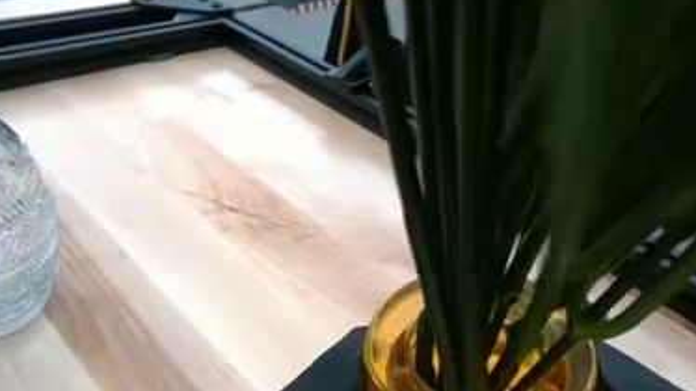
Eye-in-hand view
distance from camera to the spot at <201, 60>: 41.8 centimetres
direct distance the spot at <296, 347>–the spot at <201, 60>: 24.9 centimetres
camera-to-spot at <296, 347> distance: 23.0 centimetres
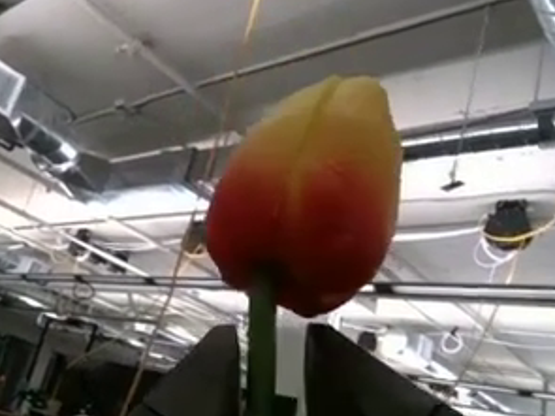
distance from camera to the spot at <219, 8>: 258.8 centimetres
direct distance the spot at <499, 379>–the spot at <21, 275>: 330.2 centimetres
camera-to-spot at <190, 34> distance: 275.9 centimetres
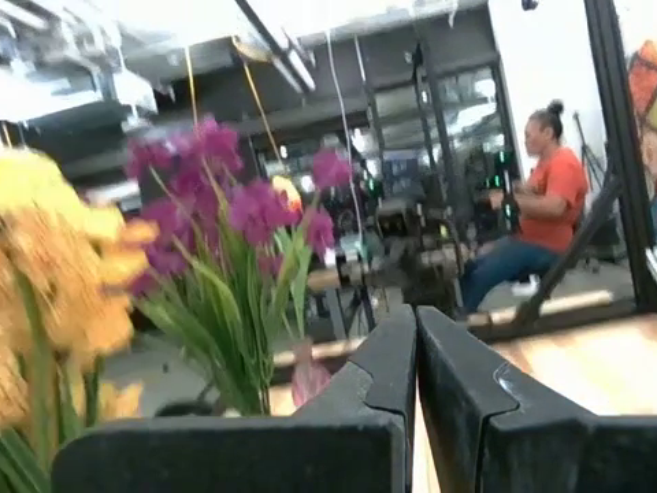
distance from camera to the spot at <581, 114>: 349.3 centimetres
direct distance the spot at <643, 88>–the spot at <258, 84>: 280.7 centimetres
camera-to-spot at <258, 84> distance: 367.5 centimetres
